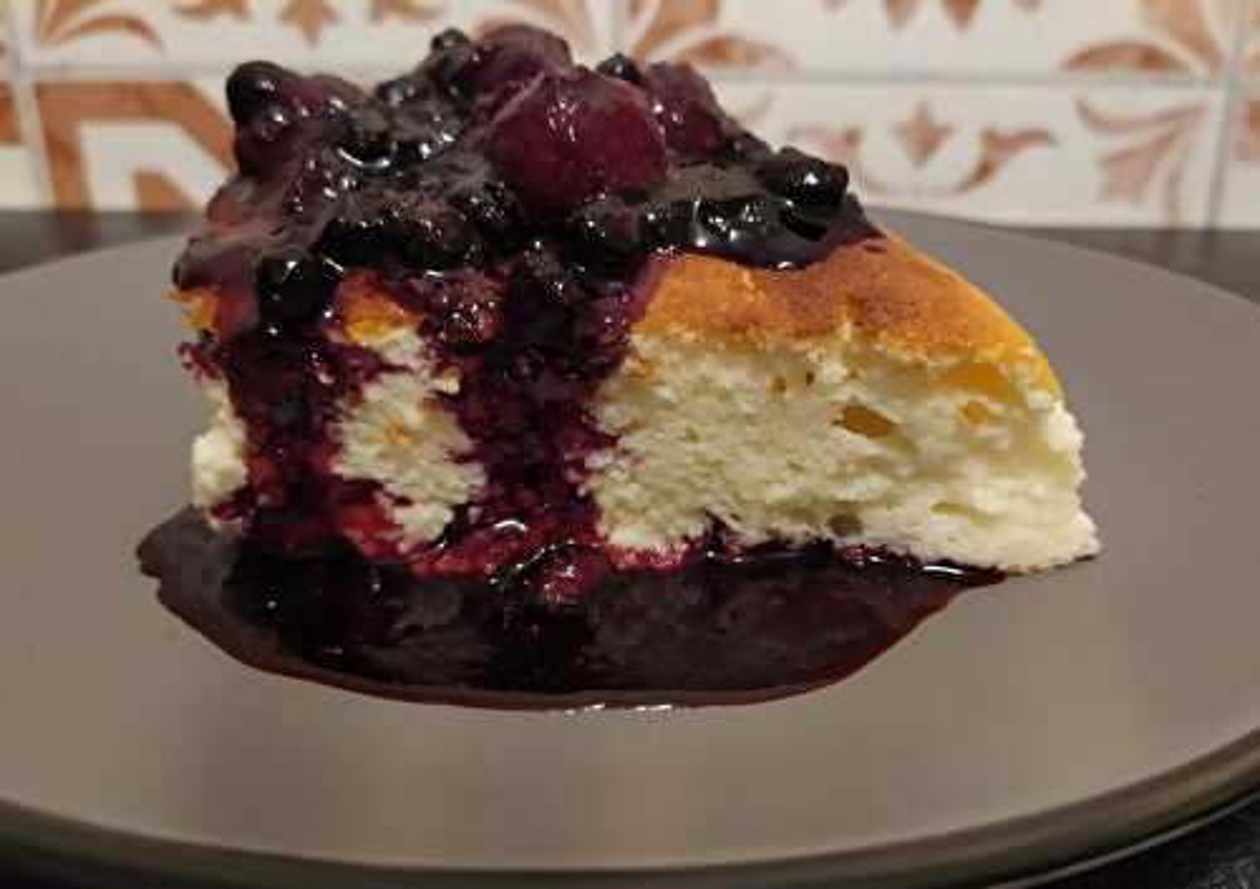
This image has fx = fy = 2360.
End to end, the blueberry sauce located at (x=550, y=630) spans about 10 cm.
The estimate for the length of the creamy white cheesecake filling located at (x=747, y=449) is 11 cm.
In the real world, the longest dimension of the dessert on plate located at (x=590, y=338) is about 11 cm.
